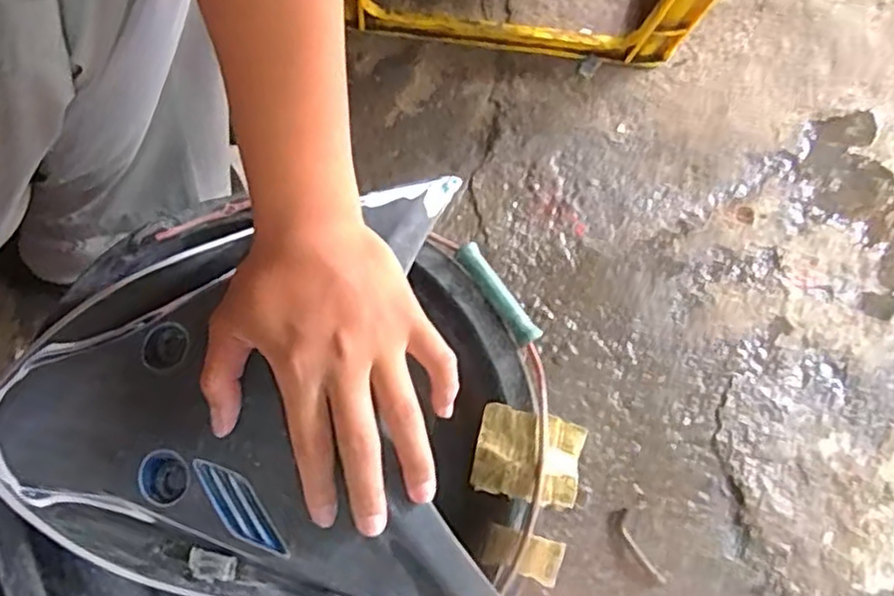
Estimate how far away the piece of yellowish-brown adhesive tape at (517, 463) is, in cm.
39.7
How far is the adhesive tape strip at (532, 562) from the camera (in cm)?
38.6
